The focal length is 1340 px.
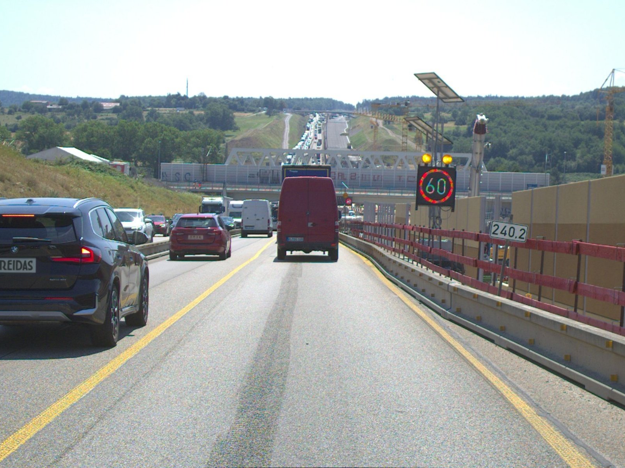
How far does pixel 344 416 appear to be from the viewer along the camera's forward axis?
32.6 ft

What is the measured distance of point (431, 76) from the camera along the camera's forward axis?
47.2 meters

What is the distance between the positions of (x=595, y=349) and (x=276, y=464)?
4.61m

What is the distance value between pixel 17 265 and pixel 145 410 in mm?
3611

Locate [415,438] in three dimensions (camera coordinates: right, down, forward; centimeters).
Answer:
(70, 137, 903)

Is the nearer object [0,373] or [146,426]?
[146,426]

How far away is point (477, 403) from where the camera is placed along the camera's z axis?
10.7m

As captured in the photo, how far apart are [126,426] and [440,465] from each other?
2.42 meters

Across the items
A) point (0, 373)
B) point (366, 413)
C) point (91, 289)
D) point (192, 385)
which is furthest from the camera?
point (91, 289)

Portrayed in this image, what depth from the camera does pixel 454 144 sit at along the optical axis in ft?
154

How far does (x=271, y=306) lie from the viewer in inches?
839

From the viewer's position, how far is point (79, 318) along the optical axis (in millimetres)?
13154

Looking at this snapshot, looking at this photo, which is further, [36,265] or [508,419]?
[36,265]

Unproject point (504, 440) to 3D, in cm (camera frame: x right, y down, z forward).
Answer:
(130, 139, 906)

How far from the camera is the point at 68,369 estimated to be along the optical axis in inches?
495

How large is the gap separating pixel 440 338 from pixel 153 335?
11.3ft

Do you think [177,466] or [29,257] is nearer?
[177,466]

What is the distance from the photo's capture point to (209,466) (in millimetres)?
7986

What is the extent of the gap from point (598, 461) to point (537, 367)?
485 centimetres

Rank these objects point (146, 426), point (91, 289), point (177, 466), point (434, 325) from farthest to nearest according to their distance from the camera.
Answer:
point (434, 325) > point (91, 289) > point (146, 426) > point (177, 466)

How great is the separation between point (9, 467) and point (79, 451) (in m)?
0.67

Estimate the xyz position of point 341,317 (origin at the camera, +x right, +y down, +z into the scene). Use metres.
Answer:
(0.41, 1.19, 19.21)

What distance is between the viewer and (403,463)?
8.12m
